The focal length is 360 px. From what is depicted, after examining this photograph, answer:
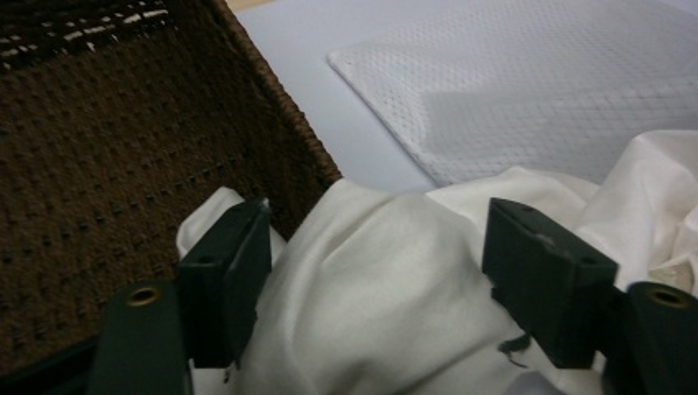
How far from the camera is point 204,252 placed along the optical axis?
76mm

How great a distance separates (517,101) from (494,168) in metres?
0.079

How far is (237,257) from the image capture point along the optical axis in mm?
78

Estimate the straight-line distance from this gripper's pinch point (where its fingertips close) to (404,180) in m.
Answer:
0.150

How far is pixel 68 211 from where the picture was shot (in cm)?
23.2

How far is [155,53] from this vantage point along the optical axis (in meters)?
0.313

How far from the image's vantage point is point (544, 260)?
0.076 m

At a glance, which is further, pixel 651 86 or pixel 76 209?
pixel 651 86

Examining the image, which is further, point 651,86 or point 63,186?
point 651,86

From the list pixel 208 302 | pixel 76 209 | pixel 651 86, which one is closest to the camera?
pixel 208 302

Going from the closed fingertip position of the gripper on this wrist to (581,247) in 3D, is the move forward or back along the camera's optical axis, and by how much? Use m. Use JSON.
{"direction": "back", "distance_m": 0.040}

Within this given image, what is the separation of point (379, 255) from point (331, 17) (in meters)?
0.317

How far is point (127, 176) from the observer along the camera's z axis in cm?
24.6

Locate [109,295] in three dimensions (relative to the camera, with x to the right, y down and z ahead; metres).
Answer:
(-0.139, 0.057, 0.205)

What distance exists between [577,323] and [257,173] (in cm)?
21.3

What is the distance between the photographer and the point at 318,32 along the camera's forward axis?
0.342m

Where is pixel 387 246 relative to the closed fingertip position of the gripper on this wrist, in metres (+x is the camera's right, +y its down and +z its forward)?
(0.002, 0.007, -0.004)

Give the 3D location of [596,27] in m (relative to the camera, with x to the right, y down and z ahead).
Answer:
(0.253, -0.175, 0.362)

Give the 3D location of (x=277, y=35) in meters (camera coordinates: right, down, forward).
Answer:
(-0.068, -0.155, 0.339)

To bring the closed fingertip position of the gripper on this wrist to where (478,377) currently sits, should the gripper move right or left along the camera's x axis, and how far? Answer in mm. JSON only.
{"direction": "right", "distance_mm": 26}

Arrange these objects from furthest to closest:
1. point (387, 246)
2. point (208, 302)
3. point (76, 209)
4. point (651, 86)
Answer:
point (651, 86)
point (76, 209)
point (387, 246)
point (208, 302)

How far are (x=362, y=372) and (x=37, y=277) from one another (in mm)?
219

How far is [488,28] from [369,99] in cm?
15.9

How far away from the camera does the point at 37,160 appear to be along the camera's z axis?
0.822 ft

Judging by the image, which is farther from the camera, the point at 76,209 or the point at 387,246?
the point at 76,209

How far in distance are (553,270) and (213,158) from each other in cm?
23.4

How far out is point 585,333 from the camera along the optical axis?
7.0 centimetres
